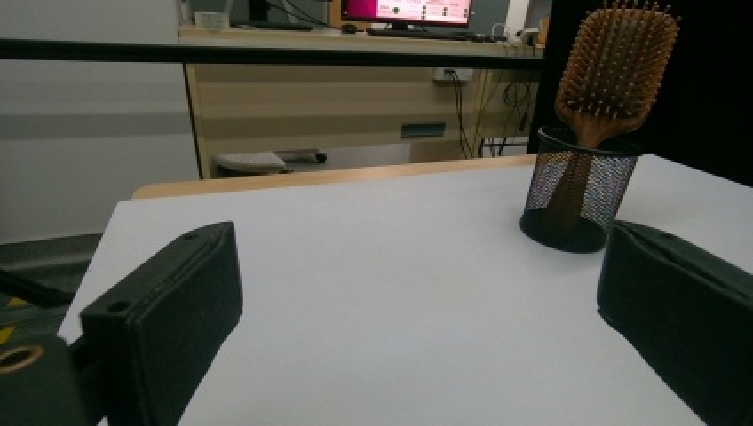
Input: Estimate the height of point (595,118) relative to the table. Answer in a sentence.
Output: Its height is 11.2 centimetres.
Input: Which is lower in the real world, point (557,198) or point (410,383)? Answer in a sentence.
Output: Point (410,383) is lower.
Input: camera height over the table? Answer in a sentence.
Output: The camera is at 17.9 centimetres.
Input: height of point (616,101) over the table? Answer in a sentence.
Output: It's 12.9 centimetres up.
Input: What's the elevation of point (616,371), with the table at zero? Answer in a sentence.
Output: It's 0.0 centimetres up.
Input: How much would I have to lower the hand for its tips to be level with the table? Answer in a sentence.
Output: I'd estimate 12.3 centimetres.
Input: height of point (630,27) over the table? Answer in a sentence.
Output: Its height is 19.0 centimetres.
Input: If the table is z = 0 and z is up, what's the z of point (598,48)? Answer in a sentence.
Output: Its height is 17.1 centimetres.
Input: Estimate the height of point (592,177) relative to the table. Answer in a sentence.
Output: Its height is 7.3 centimetres.
